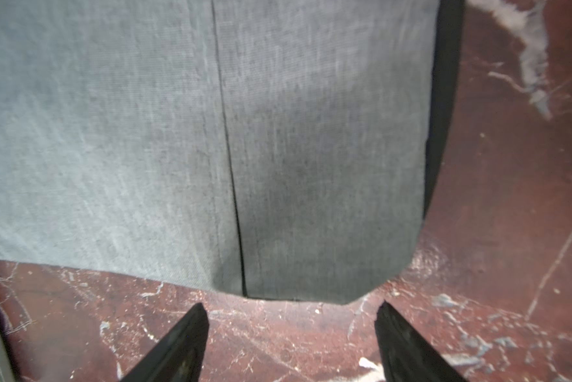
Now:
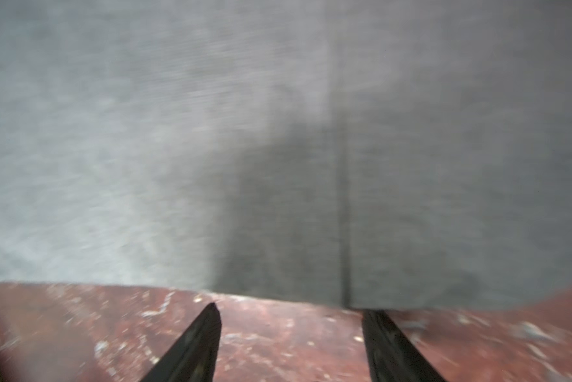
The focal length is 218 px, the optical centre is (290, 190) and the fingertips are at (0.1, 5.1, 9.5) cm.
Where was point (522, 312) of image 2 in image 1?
[438, 286]
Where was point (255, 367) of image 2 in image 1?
[235, 339]
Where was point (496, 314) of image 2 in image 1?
[419, 287]
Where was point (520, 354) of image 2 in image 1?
[439, 320]
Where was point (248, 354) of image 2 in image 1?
[229, 328]
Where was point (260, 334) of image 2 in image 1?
[239, 310]
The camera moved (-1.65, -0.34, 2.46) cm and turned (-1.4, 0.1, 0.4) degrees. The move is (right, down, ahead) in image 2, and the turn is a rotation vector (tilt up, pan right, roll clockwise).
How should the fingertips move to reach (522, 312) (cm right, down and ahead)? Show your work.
In image 1: (438, 286)
Lens distortion: small
With the camera's turn undone = (438, 286) rotated by (1.4, -0.1, -0.4) degrees = (437, 279)
Parallax in x = 437 − 522 = -85 px
Pixels from centre = 437 − 290 = 147 px
Depth = (focal length × move right − pixels from centre × move ahead) ÷ parallax = (218 × (-1.65) − 147 × 2.46) ÷ (-85) = (-359.7 − 361.62) ÷ (-85) = -721.32 ÷ (-85) = 8.5 cm
Right of the camera ≈ 9.1 cm
Down from the camera ≈ 4.4 cm
From the fingertips = (right, down, depth) − fingertips = (9.1, 4.4, 8.5) − (0.1, 5.1, 9.5) = (9.0, -0.7, -1.0) cm
Would closing now pinch that exact spot? no
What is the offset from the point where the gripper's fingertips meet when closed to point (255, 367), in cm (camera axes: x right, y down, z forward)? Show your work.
In image 1: (235, 339)
Lens distortion: small
With the camera's turn undone = (235, 339) rotated by (1.4, -0.1, -0.4) degrees = (236, 332)
Parallax in y = 332 − 367 = -35 px
Pixels from centre = 332 − 190 = 142 px
Depth = (focal length × move down − pixels from centre × move ahead) ÷ parallax = (218 × (-0.34) − 142 × 2.46) ÷ (-35) = (-74.12 − 349.32) ÷ (-35) = -423.44 ÷ (-35) = 12.1 cm
Right of the camera ≈ -2.0 cm
Down from the camera ≈ 9.1 cm
From the fingertips = (right, down, depth) − fingertips = (-2.0, 9.1, 12.1) − (0.1, 5.1, 9.5) = (-2.1, 4.0, 2.6) cm
Would closing now pinch that exact spot? no
